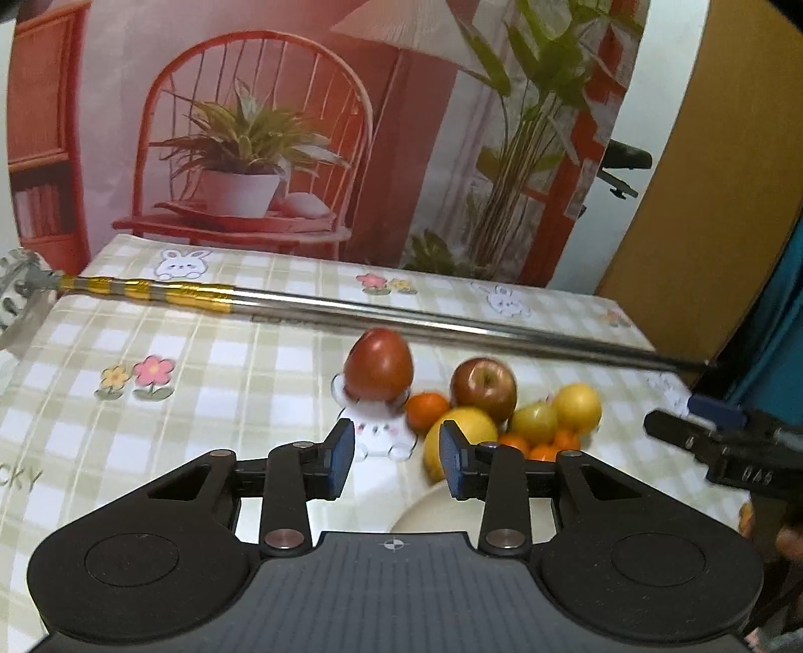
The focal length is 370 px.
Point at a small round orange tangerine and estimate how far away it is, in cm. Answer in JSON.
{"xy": [425, 409], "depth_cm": 29.8}
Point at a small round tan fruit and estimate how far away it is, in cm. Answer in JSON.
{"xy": [533, 420], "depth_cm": 30.0}
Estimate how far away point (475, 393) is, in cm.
30.2
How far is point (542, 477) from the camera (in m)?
0.090
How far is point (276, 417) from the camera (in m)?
0.287
